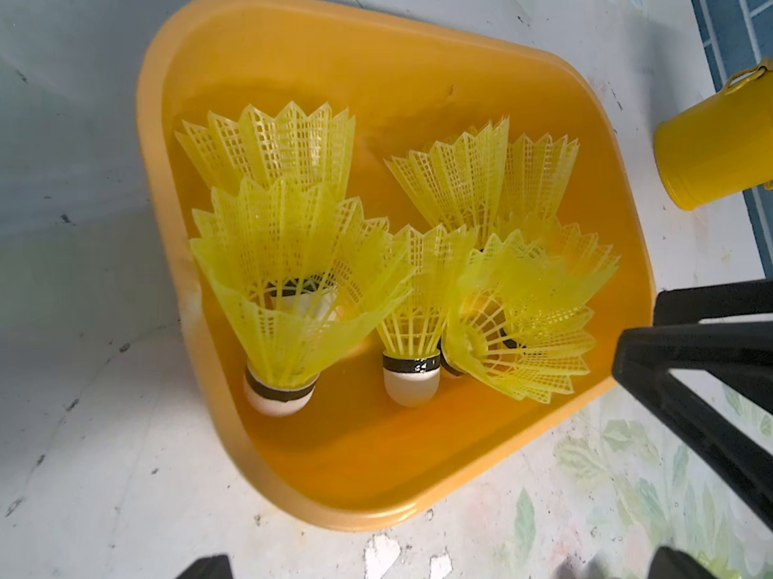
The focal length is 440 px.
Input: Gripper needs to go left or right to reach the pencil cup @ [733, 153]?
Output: Right.
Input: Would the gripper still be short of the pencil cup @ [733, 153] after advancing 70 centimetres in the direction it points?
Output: No.
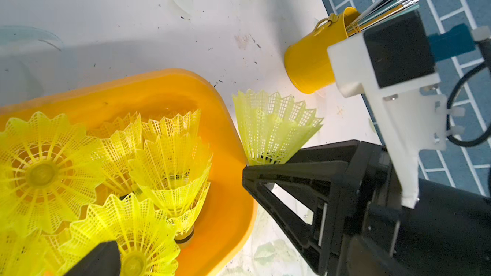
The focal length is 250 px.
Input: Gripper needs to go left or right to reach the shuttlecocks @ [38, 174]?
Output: Left.
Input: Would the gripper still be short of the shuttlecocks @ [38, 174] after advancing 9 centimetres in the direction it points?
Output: No.
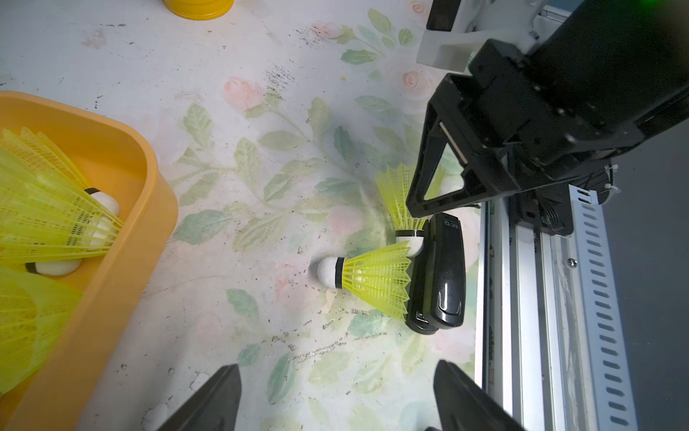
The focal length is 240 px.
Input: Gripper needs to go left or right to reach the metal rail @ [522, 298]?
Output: Right.
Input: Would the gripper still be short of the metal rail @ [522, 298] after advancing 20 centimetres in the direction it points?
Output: No.
